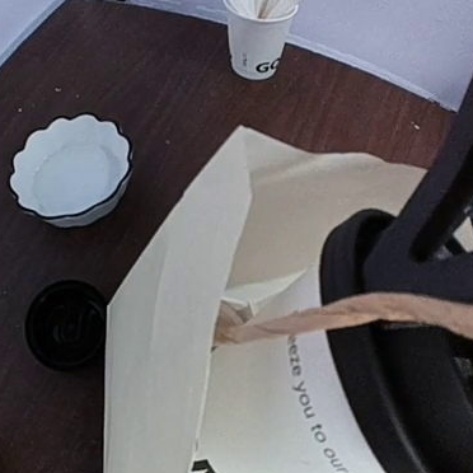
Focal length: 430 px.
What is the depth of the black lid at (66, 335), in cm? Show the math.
Real size: about 8.7 cm
Endpoints: (66, 281), (66, 370)
Size in pixels = 370 - 281 = 89 px
Distance = focal length * real size / size in pixels = 430 * 8.7 / 89 = 42.0 cm
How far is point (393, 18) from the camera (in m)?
0.451
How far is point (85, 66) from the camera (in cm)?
53.9
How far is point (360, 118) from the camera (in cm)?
48.6
